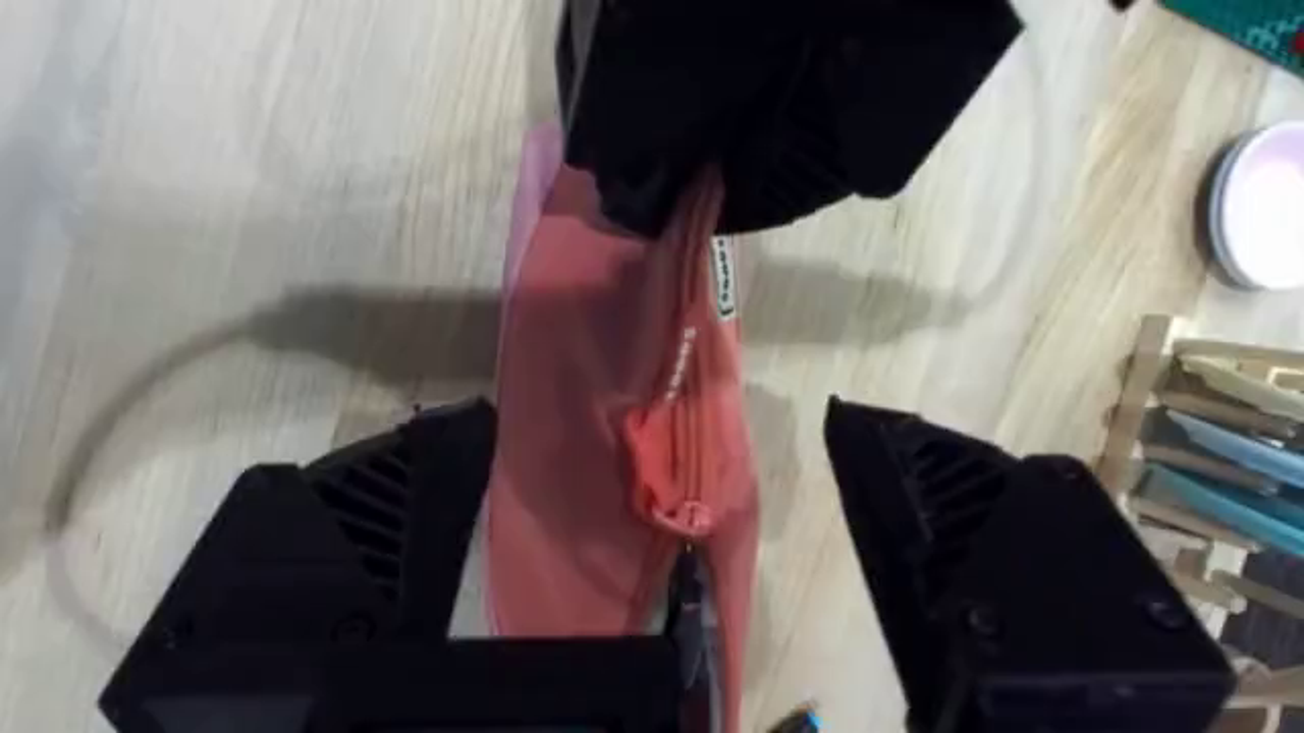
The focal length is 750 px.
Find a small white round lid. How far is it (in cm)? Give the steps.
Position in the image: (1254, 204)
Endpoints: (1248, 131), (1248, 290)
Apparent span = 290 − 131 = 159 px
Actual span ≈ 7.4 cm
Depth = focal length × actual span ÷ apparent span = 750 × 7.4 ÷ 159 = 34.9 cm
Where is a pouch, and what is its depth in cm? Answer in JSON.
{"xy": [602, 387], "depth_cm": 21.5}
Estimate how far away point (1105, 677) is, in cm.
9.9
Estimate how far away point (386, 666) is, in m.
0.099
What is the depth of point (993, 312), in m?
0.334
